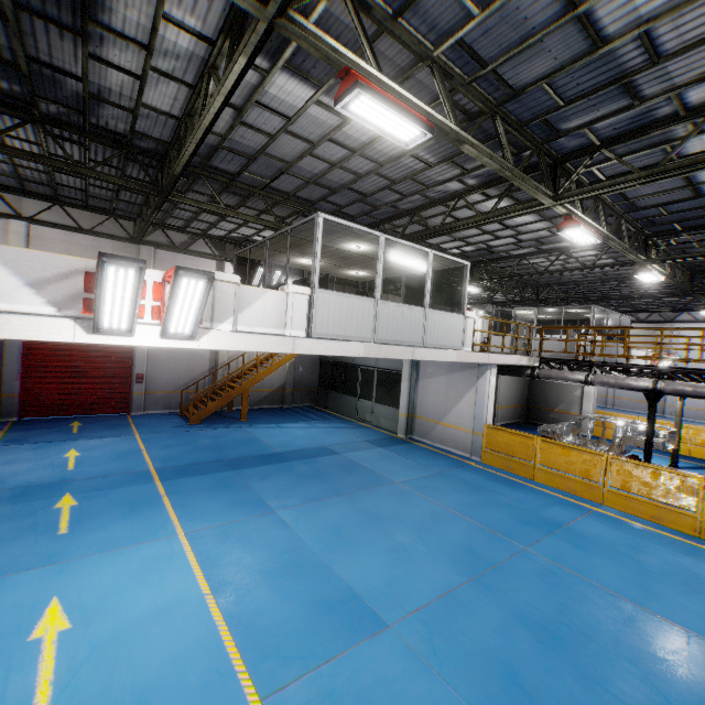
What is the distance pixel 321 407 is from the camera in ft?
73.7

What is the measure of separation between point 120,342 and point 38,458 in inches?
301

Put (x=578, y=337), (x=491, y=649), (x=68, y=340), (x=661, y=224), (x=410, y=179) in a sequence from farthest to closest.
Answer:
(x=578, y=337) > (x=661, y=224) > (x=410, y=179) > (x=68, y=340) > (x=491, y=649)

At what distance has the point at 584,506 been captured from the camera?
33.1ft

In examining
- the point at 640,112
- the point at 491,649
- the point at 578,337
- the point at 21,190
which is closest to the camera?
the point at 491,649

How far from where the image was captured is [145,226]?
13453 mm

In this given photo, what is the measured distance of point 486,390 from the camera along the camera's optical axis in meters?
13.5

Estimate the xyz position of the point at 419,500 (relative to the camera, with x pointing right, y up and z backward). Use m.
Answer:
(1.82, -4.05, -9.62)

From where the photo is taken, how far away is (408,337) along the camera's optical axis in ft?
34.3

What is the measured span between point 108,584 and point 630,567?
9720 millimetres

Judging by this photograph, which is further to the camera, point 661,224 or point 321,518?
point 661,224

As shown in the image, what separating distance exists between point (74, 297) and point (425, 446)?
13019 millimetres

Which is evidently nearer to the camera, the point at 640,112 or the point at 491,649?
the point at 491,649

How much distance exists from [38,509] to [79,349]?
1001 cm

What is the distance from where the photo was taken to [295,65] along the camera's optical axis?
653 centimetres

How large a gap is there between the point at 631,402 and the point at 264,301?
37.0 m

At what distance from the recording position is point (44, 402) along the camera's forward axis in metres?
14.9

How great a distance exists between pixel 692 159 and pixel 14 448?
19064 mm

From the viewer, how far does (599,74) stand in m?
6.21

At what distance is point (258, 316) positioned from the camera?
777 cm

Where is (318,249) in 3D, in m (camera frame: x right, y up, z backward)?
(-0.81, 2.47, -8.46)

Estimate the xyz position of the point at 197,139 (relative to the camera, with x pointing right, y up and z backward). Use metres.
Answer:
(-3.13, 4.31, -7.13)

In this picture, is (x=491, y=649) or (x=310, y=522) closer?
(x=491, y=649)
